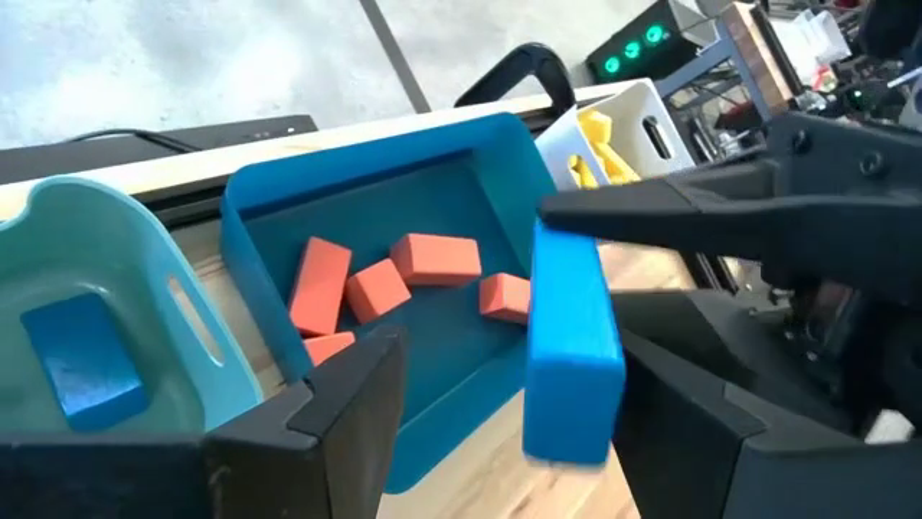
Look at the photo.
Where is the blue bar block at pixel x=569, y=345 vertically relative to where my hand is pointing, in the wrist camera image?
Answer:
1.4 centimeters up.
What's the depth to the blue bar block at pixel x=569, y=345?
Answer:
Around 8.2 centimeters.
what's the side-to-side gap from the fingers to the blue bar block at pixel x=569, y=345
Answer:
0.8 centimeters right.
